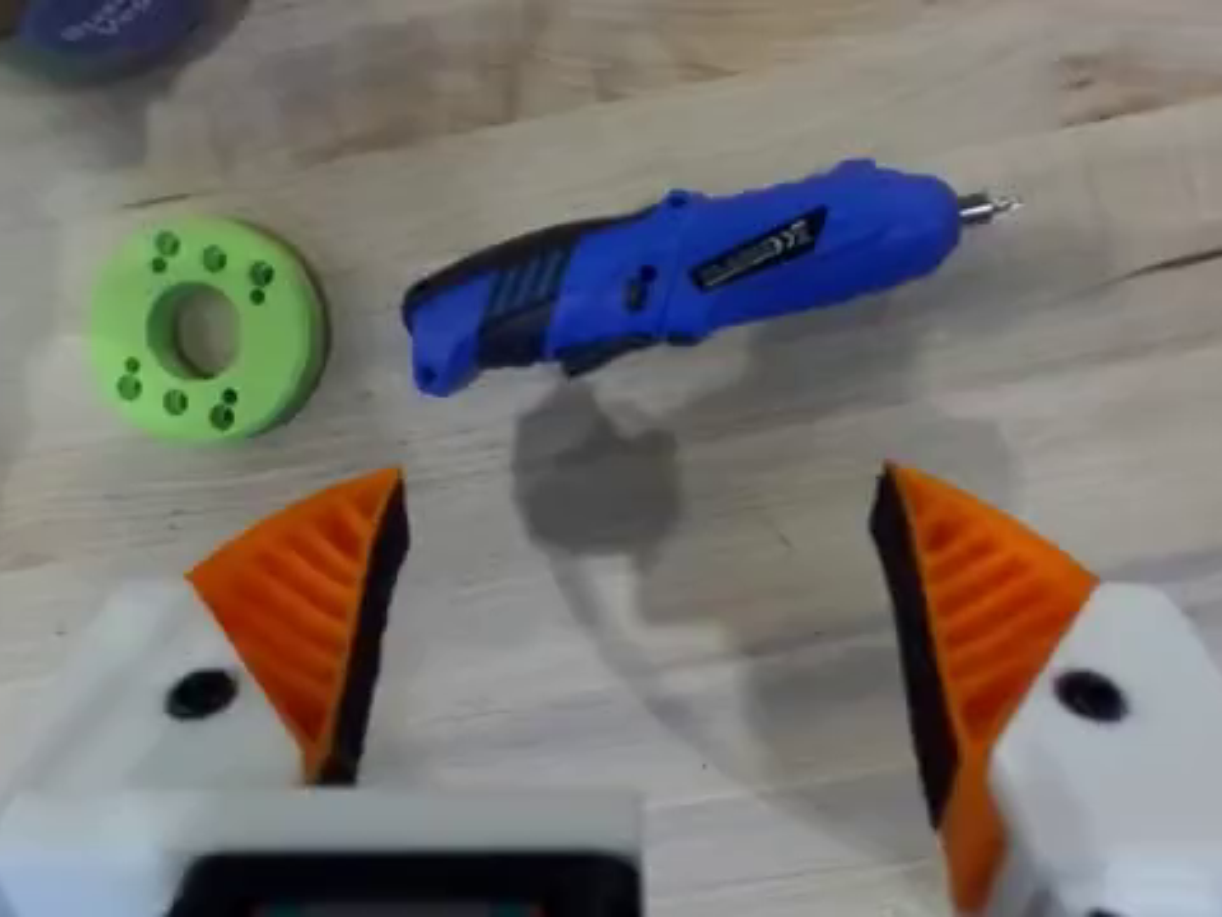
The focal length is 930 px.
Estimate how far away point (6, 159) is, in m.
0.377
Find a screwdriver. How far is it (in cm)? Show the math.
Location: (686, 255)
Edge pixels: (411, 343), (955, 192)
Size in the image = sqrt((955 - 411)^2 + (343 - 192)^2) = 565 px
True size ≈ 19.7 cm
Depth = focal length * true size / size in the image = 930 * 19.7 / 565 = 32.4 cm
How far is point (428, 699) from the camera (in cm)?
38.4
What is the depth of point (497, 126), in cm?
36.5
